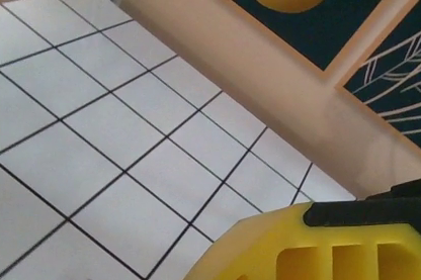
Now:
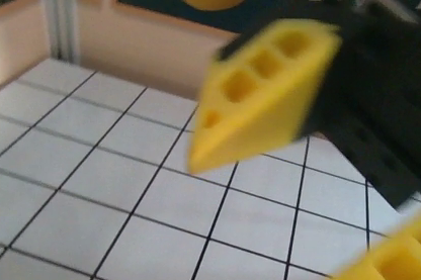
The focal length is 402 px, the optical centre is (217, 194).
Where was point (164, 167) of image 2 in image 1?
[170, 139]
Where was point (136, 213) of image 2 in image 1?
[129, 173]
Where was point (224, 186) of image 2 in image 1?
[220, 179]
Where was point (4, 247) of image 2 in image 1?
out of view
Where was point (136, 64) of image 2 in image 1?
[174, 28]
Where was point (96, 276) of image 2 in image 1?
[71, 220]
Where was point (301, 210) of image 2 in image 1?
hidden
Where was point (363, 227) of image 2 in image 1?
hidden
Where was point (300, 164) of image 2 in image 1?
[295, 186]
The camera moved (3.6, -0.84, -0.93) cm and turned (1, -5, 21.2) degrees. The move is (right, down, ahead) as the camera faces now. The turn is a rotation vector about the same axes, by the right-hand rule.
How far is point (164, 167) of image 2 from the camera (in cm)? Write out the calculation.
In image 1: (170, 139)
Lens distortion: small
With the camera's turn undone = (170, 139) rotated by (-1, 5, -21.2) degrees = (189, 161)
Disparity in x = 189 − 164 = 25 px
Pixels from centre = 189 − 217 = -28 px
Depth = (focal length × move right − pixels from centre × move ahead) / disparity = (402 × 3.6 − (-28) × (-0.93)) / 25 = (1447.2 − 26.04) / 25 = 1421.16 / 25 = 56.8 cm
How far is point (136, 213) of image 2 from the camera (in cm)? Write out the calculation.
In image 1: (129, 173)
Lens distortion: small
With the camera's turn undone = (129, 173) rotated by (-1, 5, -21.2) degrees = (164, 207)
Disparity in x = 164 − 136 = 28 px
Pixels from centre = 164 − 217 = -53 px
Depth = (focal length × move right − pixels from centre × move ahead) / disparity = (402 × 3.6 − (-53) × (-0.93)) / 28 = (1447.2 − 49.29) / 28 = 1397.91 / 28 = 49.9 cm
